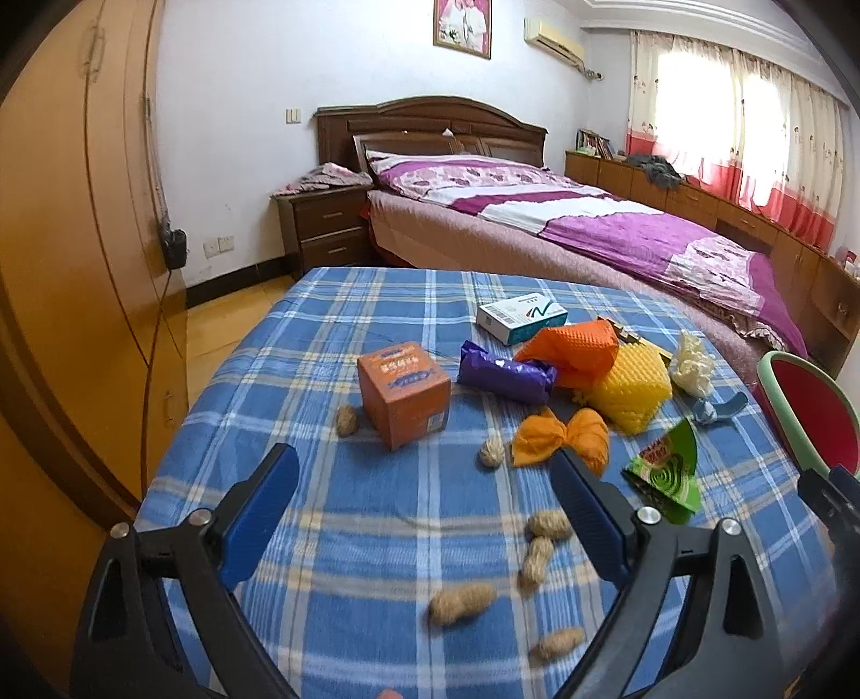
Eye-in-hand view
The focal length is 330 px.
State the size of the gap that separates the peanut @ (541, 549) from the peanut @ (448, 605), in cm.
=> 2
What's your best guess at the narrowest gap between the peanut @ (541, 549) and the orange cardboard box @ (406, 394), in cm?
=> 9
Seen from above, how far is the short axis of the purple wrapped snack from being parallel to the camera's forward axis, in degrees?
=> 19
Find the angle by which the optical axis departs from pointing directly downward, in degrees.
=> 54
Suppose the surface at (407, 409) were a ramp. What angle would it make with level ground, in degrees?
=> 87
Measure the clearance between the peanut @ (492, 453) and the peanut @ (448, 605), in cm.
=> 8
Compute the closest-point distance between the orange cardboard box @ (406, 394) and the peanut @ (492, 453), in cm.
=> 3
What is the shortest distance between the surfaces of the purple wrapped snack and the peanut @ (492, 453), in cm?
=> 4
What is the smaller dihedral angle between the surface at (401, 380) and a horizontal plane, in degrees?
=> 1
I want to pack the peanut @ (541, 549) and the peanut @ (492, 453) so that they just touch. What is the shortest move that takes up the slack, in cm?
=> 6
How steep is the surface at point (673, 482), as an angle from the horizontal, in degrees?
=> 20
